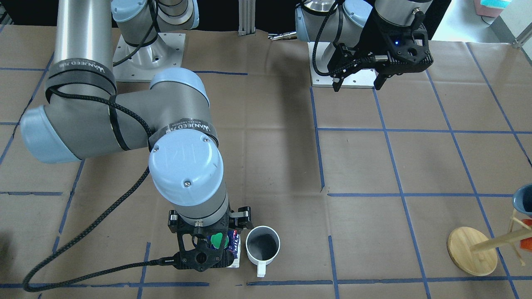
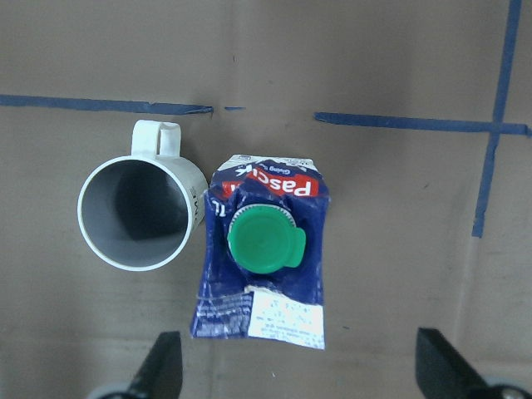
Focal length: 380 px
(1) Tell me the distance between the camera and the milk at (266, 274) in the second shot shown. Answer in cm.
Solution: 18.4 cm
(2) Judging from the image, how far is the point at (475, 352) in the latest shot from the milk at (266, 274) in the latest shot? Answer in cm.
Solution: 32.1 cm
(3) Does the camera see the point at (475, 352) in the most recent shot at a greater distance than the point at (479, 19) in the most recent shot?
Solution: yes
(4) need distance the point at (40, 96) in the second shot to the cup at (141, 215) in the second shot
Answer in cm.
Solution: 14.1 cm
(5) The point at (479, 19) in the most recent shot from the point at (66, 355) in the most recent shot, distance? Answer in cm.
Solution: 51.0 cm
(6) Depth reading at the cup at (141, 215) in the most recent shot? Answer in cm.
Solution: 35.4 cm
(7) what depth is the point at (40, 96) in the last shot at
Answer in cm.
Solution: 34.8 cm
